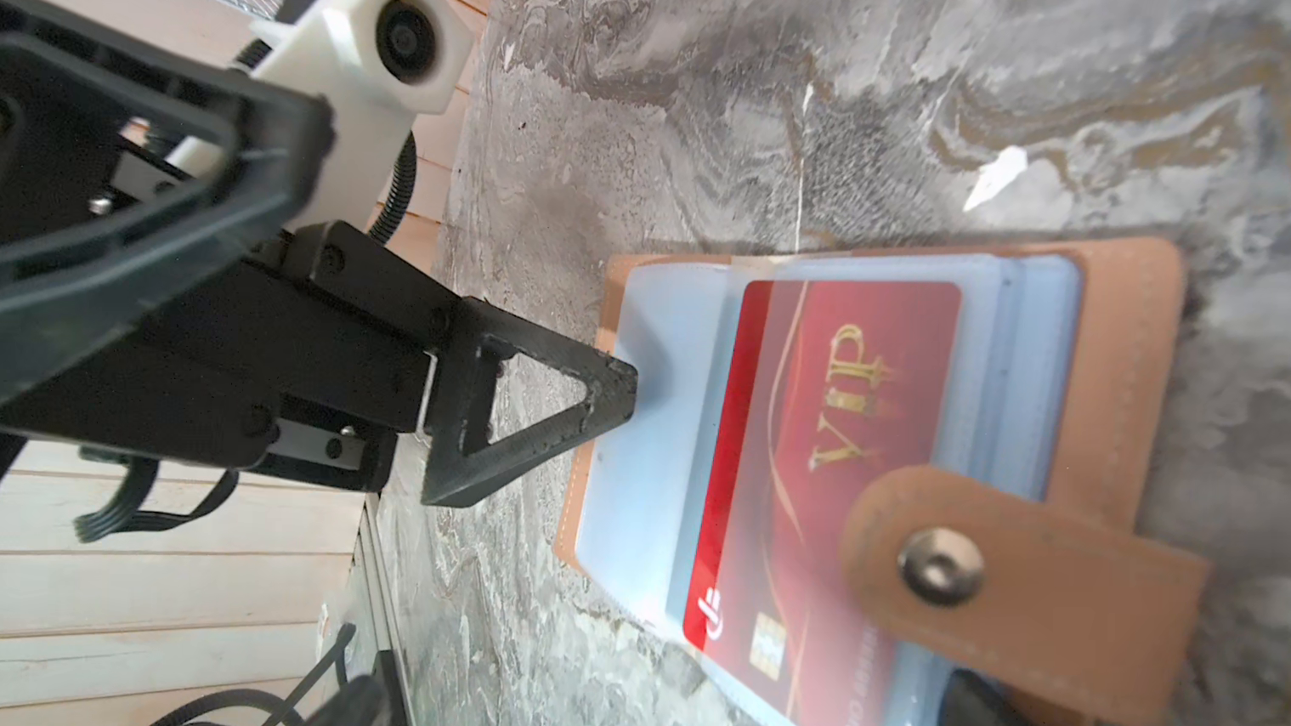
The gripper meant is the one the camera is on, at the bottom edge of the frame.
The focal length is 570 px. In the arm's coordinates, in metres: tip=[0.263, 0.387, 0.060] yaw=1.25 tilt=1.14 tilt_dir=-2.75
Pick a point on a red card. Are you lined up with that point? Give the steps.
Red card: at (840, 454)
Where the gripper would land, going straight down: (809, 685)
Offset right in the image ≈ 0.012 m
Offset up in the image ≈ 0.042 m
Image right, in the arm's axes = (cos(yaw), sin(yaw)) = (cos(1.25), sin(1.25)) = (0.315, 0.949)
Image up, in the arm's axes = (-sin(yaw), cos(yaw)) = (-0.949, 0.315)
Move = offset right × image right + offset up × image up = 0.012 × (0.315, 0.949) + 0.042 × (-0.949, 0.315) = (-0.036, 0.025) m
New position = tip + move = (0.263, 0.387) + (-0.036, 0.025) = (0.227, 0.412) m
Distance to move = √((-0.036)² + 0.025²) = 0.044 m
Lined up (within 0.02 m)? 0.044 ≥ 0.02, so no
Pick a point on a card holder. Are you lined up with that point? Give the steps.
Card holder: at (1120, 372)
Where the gripper would land, going straight down: (809, 685)
Offset right in the image ≈ 0.058 m
Offset up in the image ≈ 0.048 m
Image right, in the arm's axes = (cos(yaw), sin(yaw)) = (cos(1.25), sin(1.25)) = (0.315, 0.949)
Image up, in the arm's axes = (-sin(yaw), cos(yaw)) = (-0.949, 0.315)
Move = offset right × image right + offset up × image up = 0.058 × (0.315, 0.949) + 0.048 × (-0.949, 0.315) = (-0.027, 0.070) m
New position = tip + move = (0.263, 0.387) + (-0.027, 0.070) = (0.236, 0.457) m
Distance to move = √((-0.027)² + 0.070²) = 0.075 m
Lined up (within 0.02 m)? 0.075 ≥ 0.02, so no
